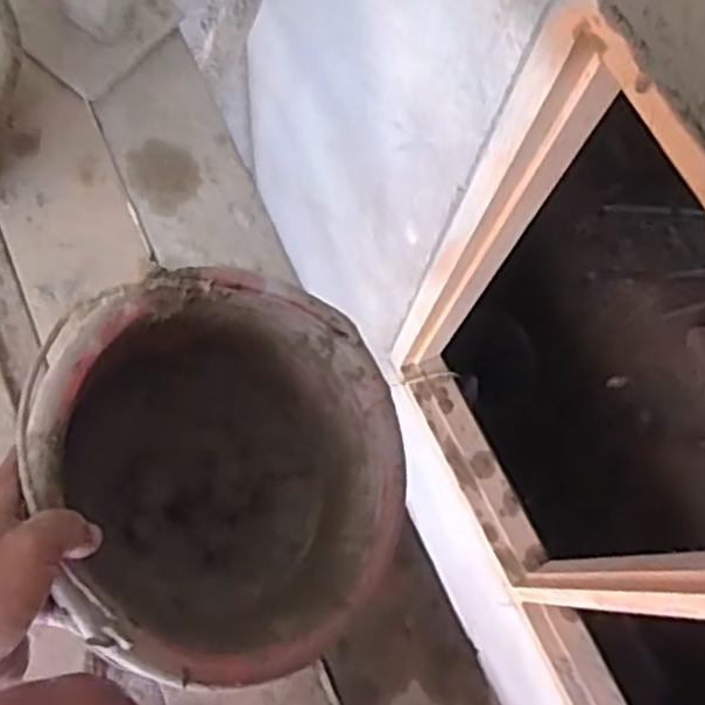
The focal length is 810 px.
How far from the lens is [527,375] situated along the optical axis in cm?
271.7

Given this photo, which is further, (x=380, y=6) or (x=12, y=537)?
(x=380, y=6)

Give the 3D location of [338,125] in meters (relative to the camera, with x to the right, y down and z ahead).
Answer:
(-0.032, -0.457, 1.562)

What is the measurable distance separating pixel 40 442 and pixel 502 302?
2405mm

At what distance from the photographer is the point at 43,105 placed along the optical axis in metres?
0.80

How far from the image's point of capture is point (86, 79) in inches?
31.10

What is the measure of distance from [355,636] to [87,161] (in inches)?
18.95

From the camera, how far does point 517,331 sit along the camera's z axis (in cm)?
273.4

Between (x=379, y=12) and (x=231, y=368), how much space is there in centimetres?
70.7

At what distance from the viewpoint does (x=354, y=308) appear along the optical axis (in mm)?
1994

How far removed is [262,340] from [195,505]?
12.6 cm

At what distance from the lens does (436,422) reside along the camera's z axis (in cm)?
188.8

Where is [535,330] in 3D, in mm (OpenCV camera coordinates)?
(605, -89, 2730)

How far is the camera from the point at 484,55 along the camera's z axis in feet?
2.87

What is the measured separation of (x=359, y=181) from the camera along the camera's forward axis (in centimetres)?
157.2

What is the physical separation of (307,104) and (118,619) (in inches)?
56.66

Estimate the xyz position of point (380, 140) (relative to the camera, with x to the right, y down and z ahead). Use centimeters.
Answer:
(4.4, -37.1, 136.3)

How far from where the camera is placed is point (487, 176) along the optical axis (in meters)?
1.00

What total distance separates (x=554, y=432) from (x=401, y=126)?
1.71 m
